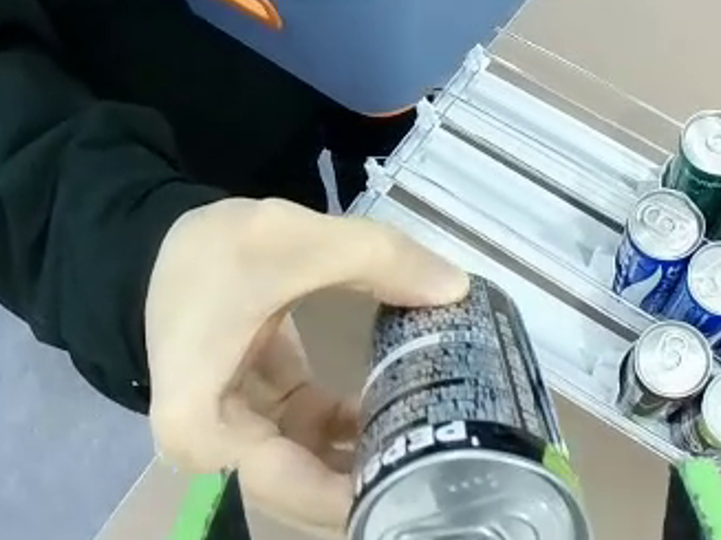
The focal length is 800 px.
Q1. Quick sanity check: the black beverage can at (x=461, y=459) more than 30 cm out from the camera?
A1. no

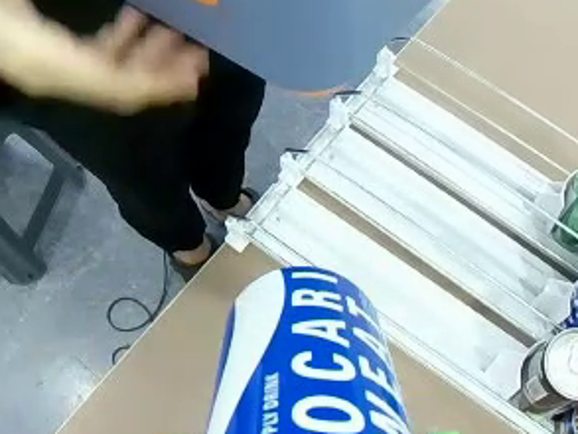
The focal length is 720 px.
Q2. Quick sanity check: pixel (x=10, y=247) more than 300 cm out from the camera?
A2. no

